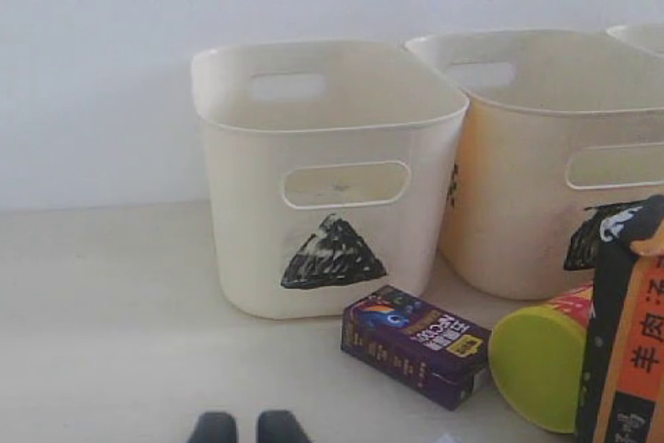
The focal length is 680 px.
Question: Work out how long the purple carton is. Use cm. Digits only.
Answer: 9.3

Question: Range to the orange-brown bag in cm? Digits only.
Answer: 26.9

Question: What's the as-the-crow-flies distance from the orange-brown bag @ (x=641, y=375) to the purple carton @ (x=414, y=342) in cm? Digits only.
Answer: 14.4

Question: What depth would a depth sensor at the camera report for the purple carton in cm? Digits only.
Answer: 40.2

